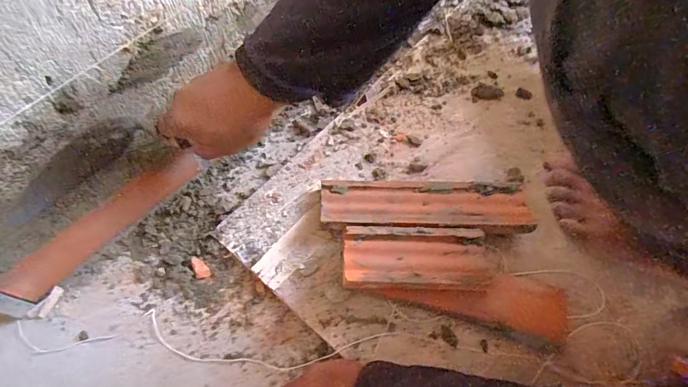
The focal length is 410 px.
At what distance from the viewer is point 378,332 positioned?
415 mm

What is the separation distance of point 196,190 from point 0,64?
0.767 ft

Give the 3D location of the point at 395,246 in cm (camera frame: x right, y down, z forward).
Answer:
(5.3, 5.4, 42.1)

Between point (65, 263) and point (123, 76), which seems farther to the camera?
point (65, 263)

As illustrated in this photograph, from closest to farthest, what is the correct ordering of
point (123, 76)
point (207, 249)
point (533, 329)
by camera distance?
point (123, 76) → point (533, 329) → point (207, 249)

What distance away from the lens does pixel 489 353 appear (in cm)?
40.8

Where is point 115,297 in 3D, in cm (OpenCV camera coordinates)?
(-25.0, 11.4, 43.9)

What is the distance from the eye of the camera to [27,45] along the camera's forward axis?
300 millimetres

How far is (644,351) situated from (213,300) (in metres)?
0.444

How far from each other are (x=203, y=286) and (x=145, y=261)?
75 millimetres

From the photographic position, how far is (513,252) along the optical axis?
459 mm

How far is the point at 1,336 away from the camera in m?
0.420

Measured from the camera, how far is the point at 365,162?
50.6 centimetres

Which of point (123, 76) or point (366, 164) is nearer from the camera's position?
point (123, 76)

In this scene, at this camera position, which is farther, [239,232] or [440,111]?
[440,111]

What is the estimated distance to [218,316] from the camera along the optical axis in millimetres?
432

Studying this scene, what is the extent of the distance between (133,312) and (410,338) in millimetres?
295

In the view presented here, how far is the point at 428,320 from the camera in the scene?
1.373ft

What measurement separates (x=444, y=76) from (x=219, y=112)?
346 millimetres

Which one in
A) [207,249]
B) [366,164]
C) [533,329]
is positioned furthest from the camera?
[366,164]

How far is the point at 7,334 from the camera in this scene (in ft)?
1.381

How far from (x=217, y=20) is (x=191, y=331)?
0.327m

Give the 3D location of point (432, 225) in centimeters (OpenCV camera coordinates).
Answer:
(9.3, 3.4, 43.3)
